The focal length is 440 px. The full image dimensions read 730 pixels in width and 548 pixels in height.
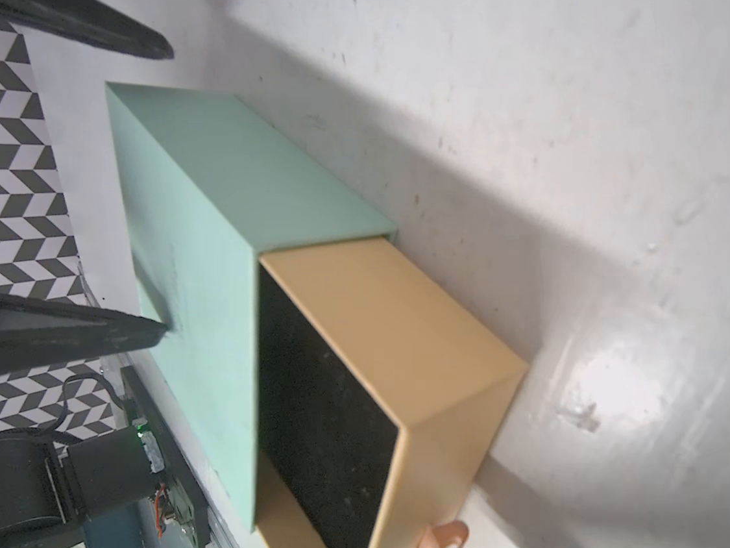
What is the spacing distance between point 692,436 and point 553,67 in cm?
5.6

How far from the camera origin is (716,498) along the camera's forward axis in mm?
57

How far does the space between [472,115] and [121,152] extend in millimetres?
109

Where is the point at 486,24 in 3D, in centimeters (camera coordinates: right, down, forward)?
(2.1, -3.8, 7.4)

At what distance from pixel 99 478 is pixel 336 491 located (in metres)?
0.348

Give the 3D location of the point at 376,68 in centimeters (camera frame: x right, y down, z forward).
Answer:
(0.3, -3.9, 9.6)

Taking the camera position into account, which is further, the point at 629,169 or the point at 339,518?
the point at 339,518

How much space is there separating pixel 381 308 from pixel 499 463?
0.041 meters

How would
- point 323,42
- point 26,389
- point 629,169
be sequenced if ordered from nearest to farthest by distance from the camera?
point 629,169
point 323,42
point 26,389

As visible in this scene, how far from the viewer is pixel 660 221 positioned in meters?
0.058

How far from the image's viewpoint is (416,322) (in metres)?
0.082

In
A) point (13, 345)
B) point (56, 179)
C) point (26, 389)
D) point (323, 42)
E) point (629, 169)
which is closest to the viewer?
point (629, 169)

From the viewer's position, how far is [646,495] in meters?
0.064

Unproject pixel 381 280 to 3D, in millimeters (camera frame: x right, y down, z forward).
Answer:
(4, 2, 88)

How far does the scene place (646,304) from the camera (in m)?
0.060

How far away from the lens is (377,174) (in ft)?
0.328

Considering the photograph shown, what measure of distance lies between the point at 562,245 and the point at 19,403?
0.741 m

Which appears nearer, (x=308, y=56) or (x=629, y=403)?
(x=629, y=403)

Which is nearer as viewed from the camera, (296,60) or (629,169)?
(629,169)

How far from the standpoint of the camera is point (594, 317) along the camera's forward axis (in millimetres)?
67

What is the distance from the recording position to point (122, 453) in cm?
39.2

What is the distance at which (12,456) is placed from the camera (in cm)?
35.0

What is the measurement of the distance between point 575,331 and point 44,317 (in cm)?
15.4
